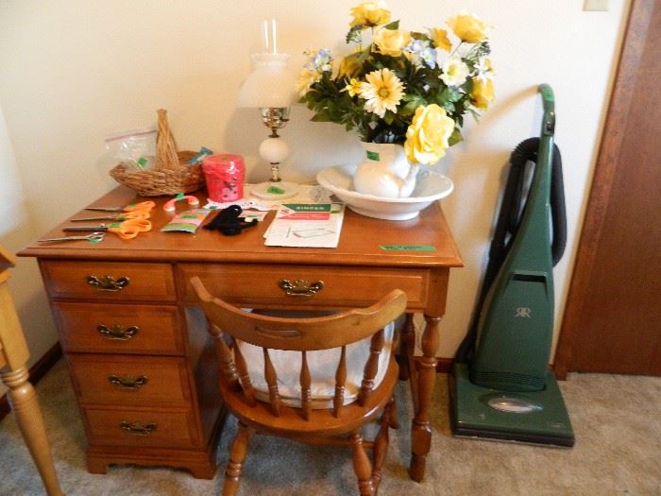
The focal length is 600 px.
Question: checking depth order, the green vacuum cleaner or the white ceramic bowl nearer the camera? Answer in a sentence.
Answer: In the comparison between the green vacuum cleaner and the white ceramic bowl, the closer to the camera is the white ceramic bowl.

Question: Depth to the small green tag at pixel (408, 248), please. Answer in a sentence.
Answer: The small green tag at pixel (408, 248) has a depth from the camera of 1.47 meters.

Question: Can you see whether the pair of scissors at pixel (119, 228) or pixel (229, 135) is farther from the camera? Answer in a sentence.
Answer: Seen from the camera, of the pair of scissors at pixel (119, 228) and pixel (229, 135) the further one is pixel (229, 135).

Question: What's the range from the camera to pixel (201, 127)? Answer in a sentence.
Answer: In camera coordinates, pixel (201, 127) has a depth of 1.91 meters.

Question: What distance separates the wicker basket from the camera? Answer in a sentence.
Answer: From the viewpoint of this photo, the wicker basket is 1.73 meters away.

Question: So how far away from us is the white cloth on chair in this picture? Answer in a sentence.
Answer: The depth of the white cloth on chair is 1.52 meters.

